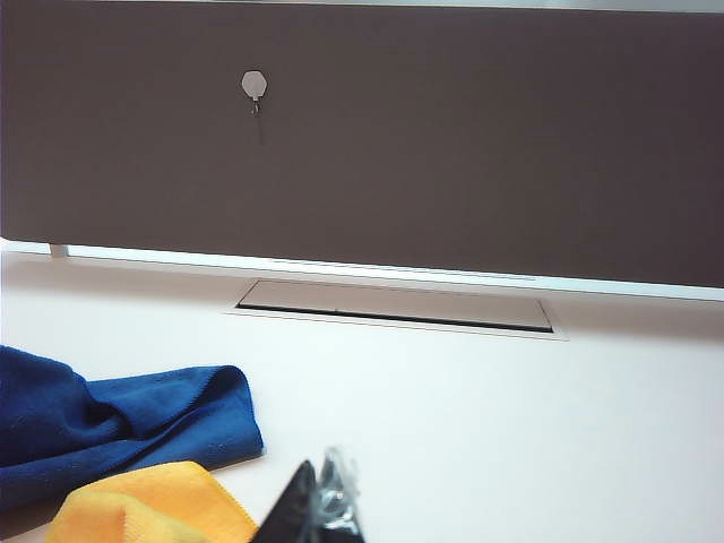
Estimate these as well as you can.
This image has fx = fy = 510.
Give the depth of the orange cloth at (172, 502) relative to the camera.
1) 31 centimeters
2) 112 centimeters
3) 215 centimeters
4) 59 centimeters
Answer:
1
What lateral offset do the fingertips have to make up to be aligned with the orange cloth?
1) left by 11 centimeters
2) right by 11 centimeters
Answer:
1
